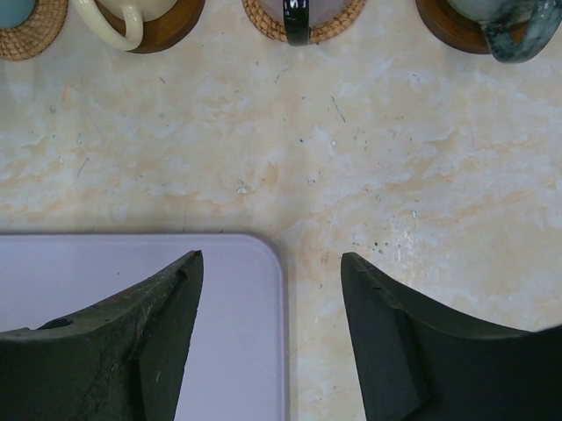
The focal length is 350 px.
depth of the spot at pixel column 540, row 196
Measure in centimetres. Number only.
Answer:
25.8
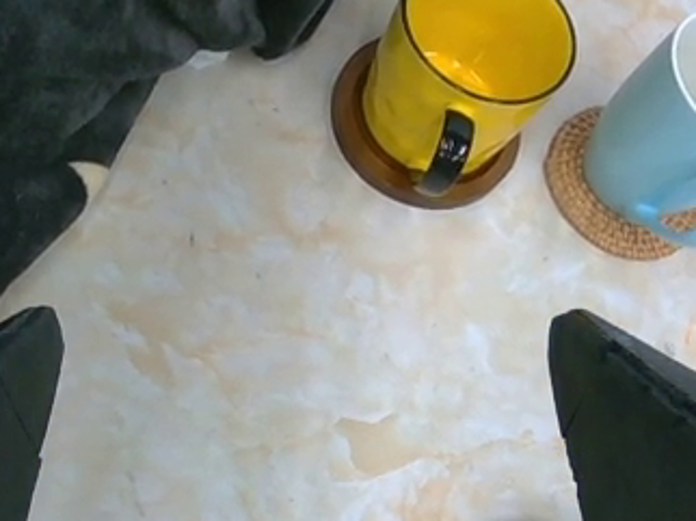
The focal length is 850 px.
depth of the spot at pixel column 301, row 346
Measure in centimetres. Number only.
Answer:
41.5
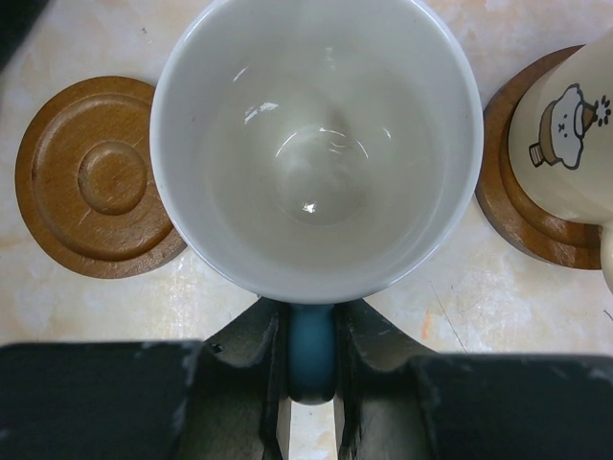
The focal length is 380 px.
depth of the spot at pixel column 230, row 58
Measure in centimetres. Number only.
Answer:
10.7
